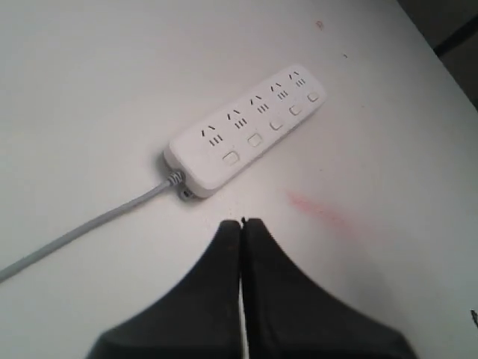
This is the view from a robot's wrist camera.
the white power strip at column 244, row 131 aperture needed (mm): 71
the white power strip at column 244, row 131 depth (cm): 42.7
